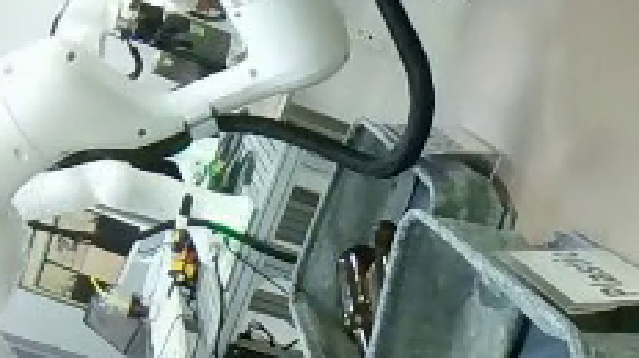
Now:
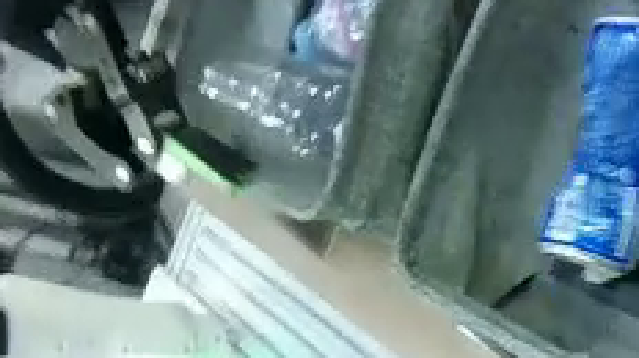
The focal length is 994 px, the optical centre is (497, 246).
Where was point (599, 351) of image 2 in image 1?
out of view
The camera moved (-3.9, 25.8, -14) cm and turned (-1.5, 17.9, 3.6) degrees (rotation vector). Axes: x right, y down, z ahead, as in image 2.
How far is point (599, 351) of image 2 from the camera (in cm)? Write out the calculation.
Match in image 1: out of view, so can't triangulate
Depth ≈ 52.5 cm
